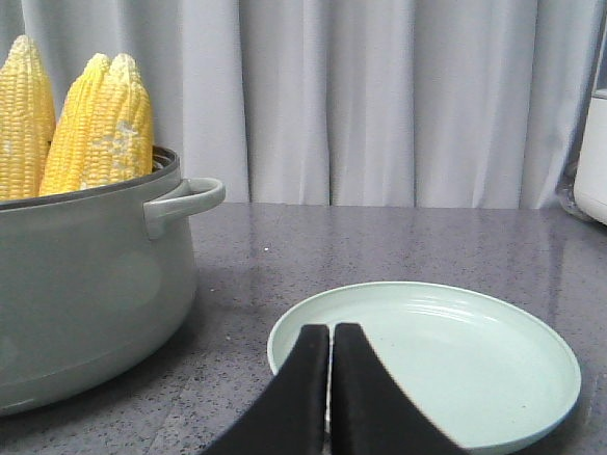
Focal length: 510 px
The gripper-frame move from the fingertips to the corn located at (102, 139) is 16 cm to the left, 0 cm up and 28 cm forward.
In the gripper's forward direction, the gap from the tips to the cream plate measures 19 cm.
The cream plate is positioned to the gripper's right.
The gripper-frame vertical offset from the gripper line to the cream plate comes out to 14 cm down.
